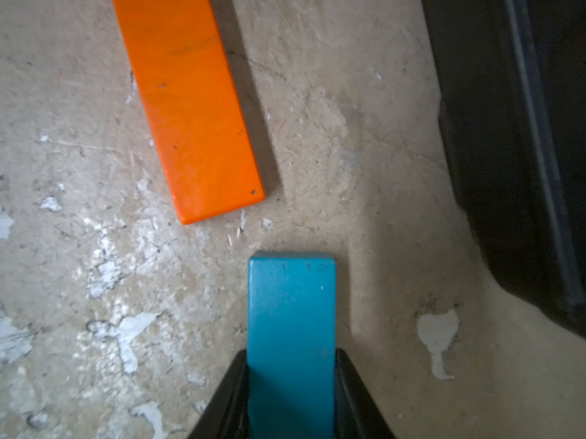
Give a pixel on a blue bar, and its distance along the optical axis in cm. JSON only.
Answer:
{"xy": [290, 307], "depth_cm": 8.3}

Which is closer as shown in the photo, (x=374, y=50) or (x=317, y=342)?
(x=317, y=342)

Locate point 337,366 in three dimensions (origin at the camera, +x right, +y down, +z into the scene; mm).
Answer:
(15, 45, 84)

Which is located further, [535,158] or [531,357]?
[531,357]

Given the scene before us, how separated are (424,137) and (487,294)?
7.4 cm

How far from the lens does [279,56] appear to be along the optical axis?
99 mm

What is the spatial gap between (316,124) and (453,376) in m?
0.121

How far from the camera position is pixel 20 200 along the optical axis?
0.083 metres

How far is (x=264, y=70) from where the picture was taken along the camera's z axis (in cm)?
9.8

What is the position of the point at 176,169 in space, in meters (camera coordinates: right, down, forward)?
(-0.037, -0.015, 0.079)

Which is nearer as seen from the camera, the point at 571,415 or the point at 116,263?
the point at 116,263

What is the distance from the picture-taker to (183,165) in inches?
3.11

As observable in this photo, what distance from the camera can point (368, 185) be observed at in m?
0.107

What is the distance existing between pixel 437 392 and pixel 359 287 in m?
0.059

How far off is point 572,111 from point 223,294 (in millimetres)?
114

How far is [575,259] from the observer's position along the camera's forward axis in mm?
72

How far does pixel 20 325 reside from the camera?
84mm

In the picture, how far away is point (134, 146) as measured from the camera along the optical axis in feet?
0.294
